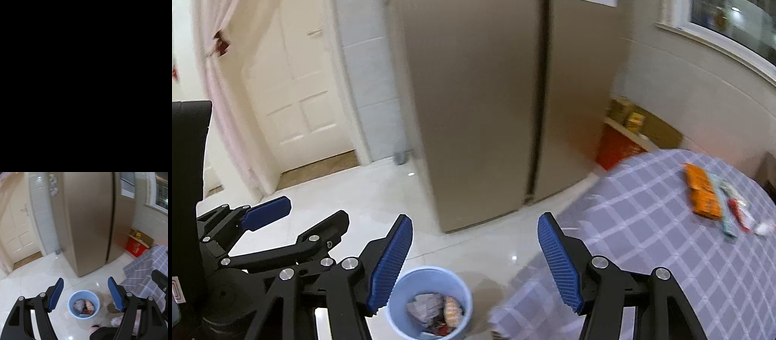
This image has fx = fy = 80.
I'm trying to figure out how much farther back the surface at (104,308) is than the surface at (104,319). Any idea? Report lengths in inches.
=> Around 3.4 inches.
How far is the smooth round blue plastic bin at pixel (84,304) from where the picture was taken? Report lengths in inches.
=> Around 26.3 inches.
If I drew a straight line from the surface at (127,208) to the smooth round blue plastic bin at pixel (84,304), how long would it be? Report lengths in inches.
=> Around 44.7 inches.
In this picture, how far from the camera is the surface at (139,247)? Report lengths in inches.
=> Around 42.9 inches.
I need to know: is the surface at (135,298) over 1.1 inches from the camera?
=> Yes.
